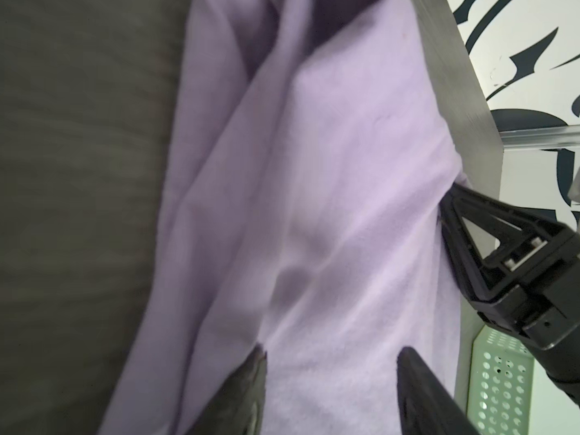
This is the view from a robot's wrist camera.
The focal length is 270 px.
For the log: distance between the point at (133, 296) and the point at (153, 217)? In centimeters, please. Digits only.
1.9

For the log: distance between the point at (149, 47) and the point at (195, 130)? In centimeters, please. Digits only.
2.1

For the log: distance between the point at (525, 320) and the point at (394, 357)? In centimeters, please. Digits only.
8.8

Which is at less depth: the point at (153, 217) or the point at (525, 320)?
point at (153, 217)

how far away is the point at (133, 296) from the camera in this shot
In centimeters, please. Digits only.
7.7

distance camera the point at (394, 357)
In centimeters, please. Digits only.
15.8

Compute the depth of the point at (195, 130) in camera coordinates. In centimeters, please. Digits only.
8.4

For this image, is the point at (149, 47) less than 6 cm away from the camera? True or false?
False.

